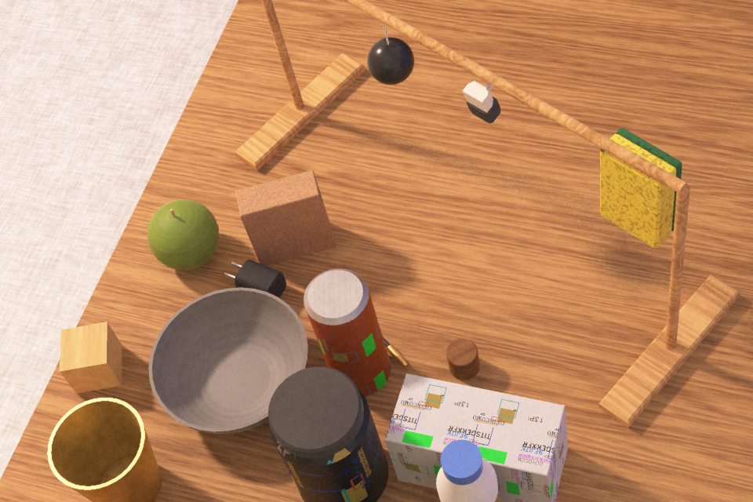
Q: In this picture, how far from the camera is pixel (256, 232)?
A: 116.6 centimeters
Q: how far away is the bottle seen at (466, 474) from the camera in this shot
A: 91.8 centimeters
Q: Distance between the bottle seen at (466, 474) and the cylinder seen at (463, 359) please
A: 19.0 centimeters
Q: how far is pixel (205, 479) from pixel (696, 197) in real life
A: 51.2 centimeters
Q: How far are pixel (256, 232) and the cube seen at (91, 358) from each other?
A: 18.4 centimeters
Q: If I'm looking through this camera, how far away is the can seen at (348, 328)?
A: 102.0 centimeters
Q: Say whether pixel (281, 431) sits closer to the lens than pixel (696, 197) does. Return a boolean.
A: True
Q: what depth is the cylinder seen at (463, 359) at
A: 109.5 centimeters
